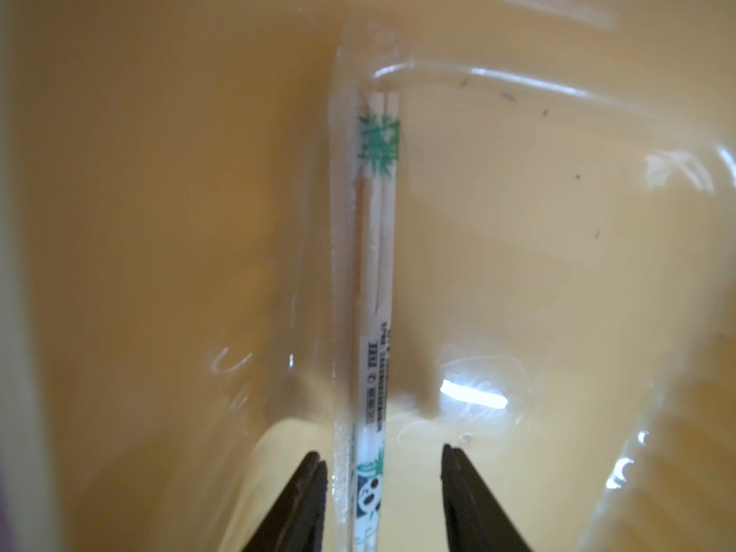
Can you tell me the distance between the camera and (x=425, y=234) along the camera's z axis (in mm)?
92

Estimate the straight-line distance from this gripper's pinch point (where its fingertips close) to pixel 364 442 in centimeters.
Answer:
0.9

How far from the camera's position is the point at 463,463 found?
0.263 feet

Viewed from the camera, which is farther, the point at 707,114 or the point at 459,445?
the point at 459,445

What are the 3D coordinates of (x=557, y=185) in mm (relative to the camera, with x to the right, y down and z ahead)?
(54, -24, 85)

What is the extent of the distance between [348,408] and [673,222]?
0.369ft

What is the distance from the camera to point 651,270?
3.56 inches

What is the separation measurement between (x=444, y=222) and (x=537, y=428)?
8.2cm

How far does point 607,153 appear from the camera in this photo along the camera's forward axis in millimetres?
81

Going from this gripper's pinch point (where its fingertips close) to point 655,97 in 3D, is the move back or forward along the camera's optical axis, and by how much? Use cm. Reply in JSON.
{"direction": "back", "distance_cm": 1.8}

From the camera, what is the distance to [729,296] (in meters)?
0.092

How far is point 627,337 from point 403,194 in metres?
0.088

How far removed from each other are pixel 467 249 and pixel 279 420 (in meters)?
0.081

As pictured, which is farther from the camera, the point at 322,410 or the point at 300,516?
the point at 322,410

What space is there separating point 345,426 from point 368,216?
2.62 inches

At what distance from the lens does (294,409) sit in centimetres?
10.4

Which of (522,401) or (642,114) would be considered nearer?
(642,114)

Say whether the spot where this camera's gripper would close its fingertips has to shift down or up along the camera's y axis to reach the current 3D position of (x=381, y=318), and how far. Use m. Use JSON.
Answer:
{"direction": "up", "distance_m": 0.040}

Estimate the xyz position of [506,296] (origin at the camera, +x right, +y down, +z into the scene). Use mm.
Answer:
(45, 6, 96)

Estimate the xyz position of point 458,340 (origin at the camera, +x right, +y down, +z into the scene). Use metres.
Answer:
(0.030, 0.020, 0.101)

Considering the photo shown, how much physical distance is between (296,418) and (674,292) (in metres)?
0.129

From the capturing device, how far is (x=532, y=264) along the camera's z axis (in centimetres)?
9.2

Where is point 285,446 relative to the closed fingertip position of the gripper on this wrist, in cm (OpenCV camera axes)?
(-3.5, 0.4, 1.4)

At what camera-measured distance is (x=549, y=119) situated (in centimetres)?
8.0

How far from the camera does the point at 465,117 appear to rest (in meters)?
0.082
